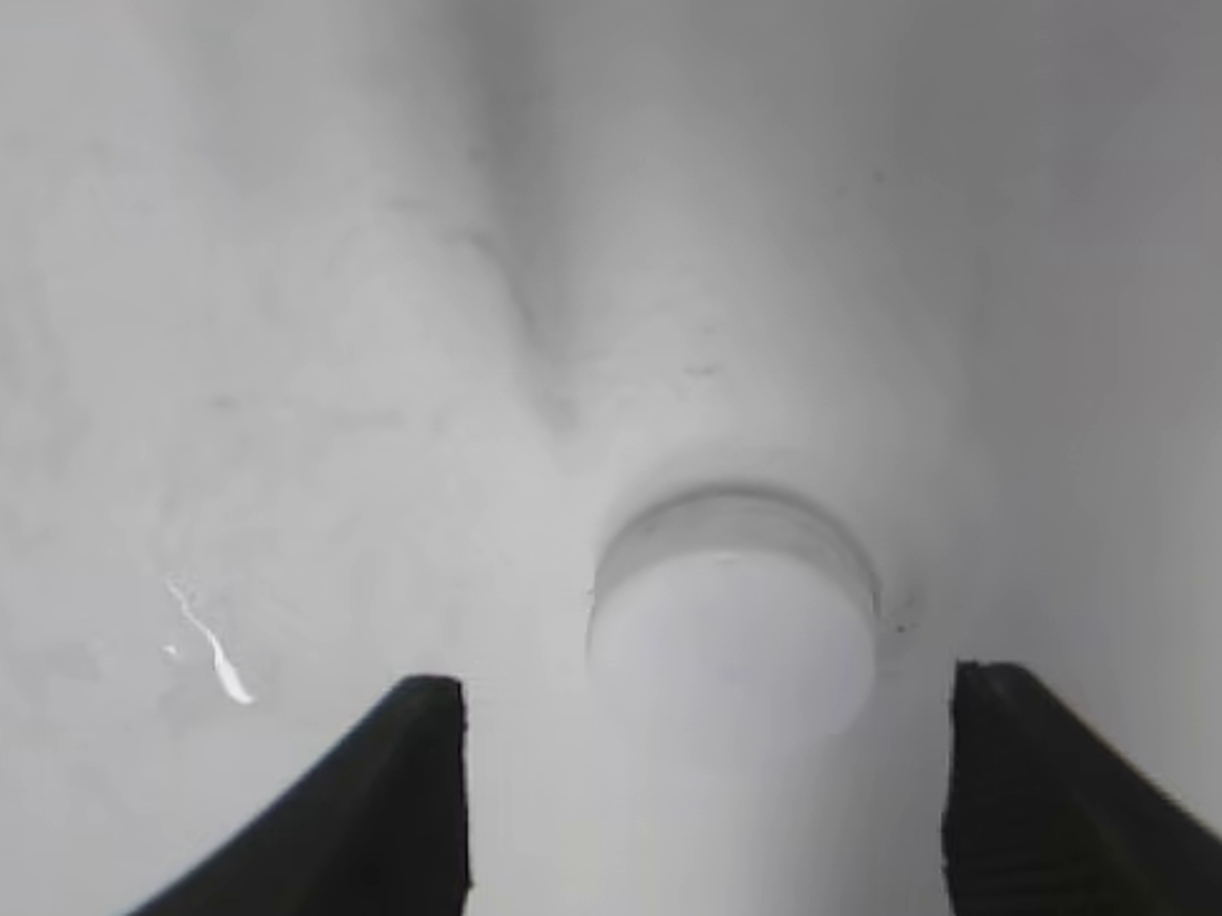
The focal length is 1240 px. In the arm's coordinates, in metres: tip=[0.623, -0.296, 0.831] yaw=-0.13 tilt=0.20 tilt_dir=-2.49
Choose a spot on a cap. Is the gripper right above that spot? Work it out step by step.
Cap: pixel (734, 631)
Going straight down, the gripper lands at: (752, 528)
Error right in the picture ≈ -0.001 m
Error up in the picture ≈ -0.014 m
Picture right, in the arm's axes = (cos(yaw), sin(yaw)) = (cos(-0.13), sin(-0.13)) = (0.992, -0.130)
Picture up, in the arm's axes = (-sin(yaw), cos(yaw)) = (0.130, 0.992)
Move = error right × picture right + error up × picture up = -0.001 × (0.992, -0.130) + (-0.014) × (0.130, 0.992) = (-0.003, -0.014) m
Goal = tip + move = (0.623, -0.296) + (-0.003, -0.014) = (0.620, -0.310) m
Length of the move = √((-0.003)² + (-0.014)²) = 0.014 m
Lined up (within 0.02 m)? 0.014 < 0.02, so yes
